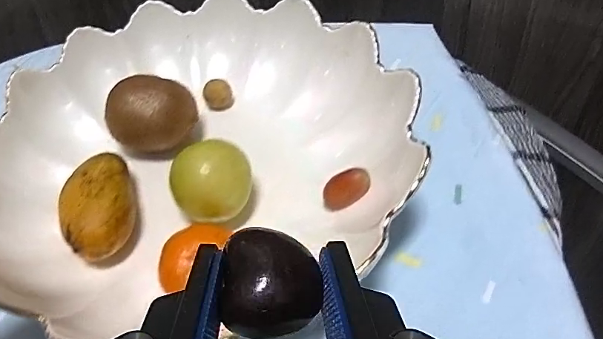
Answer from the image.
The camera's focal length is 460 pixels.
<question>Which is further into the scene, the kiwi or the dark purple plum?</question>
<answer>kiwi</answer>
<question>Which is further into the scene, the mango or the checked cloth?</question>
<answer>checked cloth</answer>
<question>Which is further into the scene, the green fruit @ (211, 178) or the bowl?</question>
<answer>bowl</answer>
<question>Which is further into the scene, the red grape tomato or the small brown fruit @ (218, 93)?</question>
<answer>small brown fruit</answer>
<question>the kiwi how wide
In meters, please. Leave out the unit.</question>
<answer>0.064</answer>
